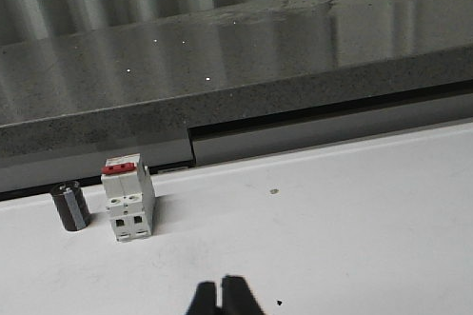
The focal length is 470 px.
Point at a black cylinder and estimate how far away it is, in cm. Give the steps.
Pixel: (68, 198)
Edge pixels: (62, 182), (81, 228)
Size in pixels = sqrt((81 - 62)^2 + (228 - 182)^2) = 50 px
True size: about 5.2 cm
Depth = focal length * true size / size in pixels = 470 * 5.2 / 50 = 48.9 cm
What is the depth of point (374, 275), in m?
0.370
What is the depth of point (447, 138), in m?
0.547
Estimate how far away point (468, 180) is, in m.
0.464
